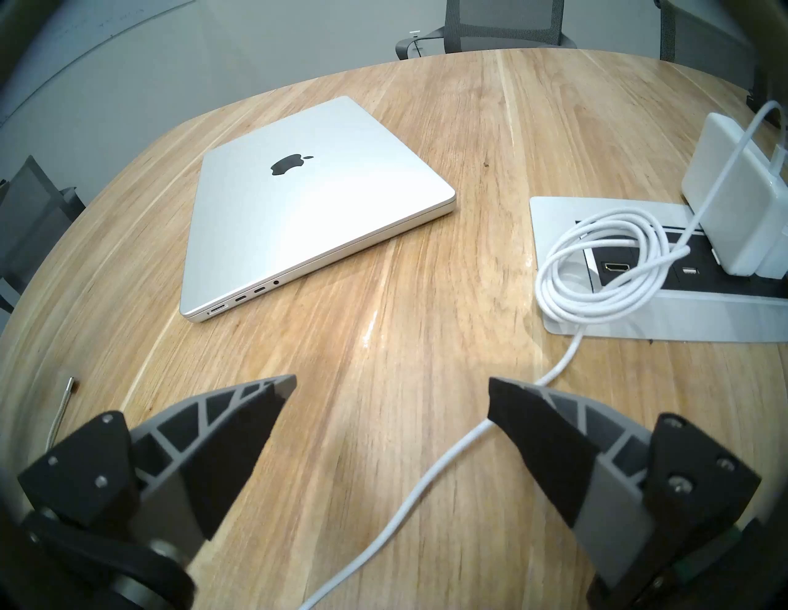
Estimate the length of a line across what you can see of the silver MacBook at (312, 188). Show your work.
Actual span ≈ 21.9 cm
Endpoints: (187, 244), (406, 147)
Apparent span = sqrt((406 - 187)^2 + (244 - 147)^2) = 240 px
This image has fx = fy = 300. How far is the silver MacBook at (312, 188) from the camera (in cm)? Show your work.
Distance = focal length * actual span / apparent span = 300 * 21.9 / 240 = 27.4 cm
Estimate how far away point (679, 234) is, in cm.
17.7
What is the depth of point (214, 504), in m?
0.065
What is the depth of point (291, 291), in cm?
21.5
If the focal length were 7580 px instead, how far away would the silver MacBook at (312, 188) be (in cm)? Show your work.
Distance = focal length * actual span / apparent span = 7580 * 21.9 / 240 = 691.7 cm
